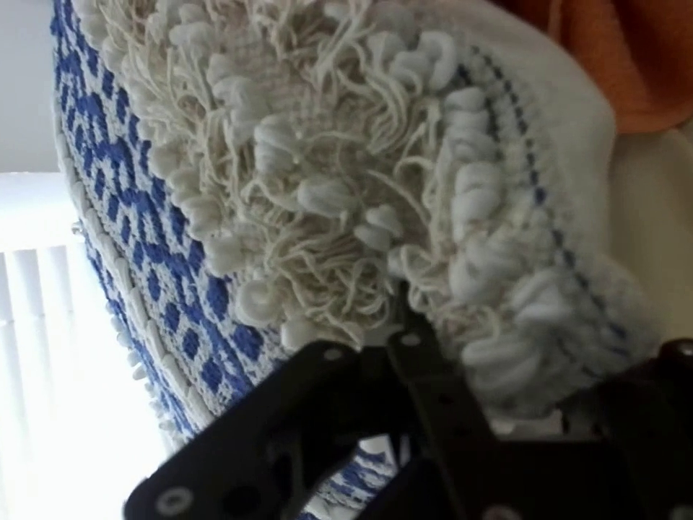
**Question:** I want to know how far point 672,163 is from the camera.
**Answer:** Roughly 17.5 cm from the viewpoint.

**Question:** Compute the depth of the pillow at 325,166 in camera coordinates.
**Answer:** Depth: 15.0 cm.

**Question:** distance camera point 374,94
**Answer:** Close to 13.9 cm.

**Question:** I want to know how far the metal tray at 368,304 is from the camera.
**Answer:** I can't answer that: there isn't a metal tray in the photo.

